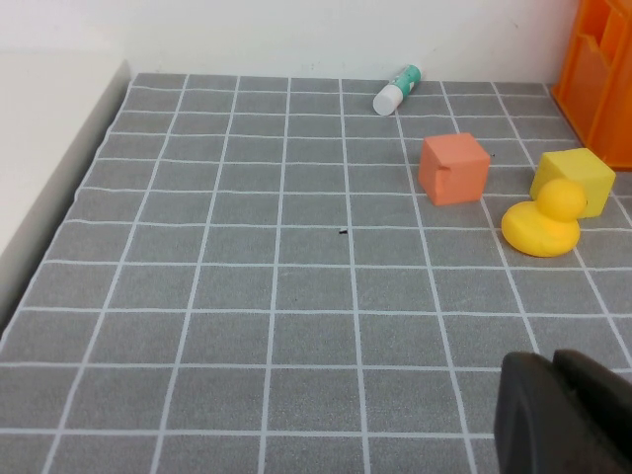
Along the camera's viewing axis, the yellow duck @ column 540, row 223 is thirty-eight centimetres out.
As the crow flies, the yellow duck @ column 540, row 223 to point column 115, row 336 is twenty-seven centimetres.
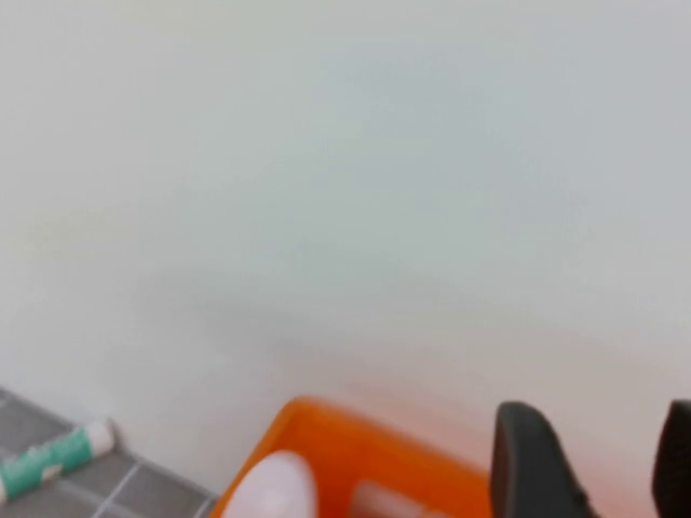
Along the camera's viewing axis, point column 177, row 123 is twenty-six centimetres out.
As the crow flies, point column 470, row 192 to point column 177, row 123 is twelve centimetres.
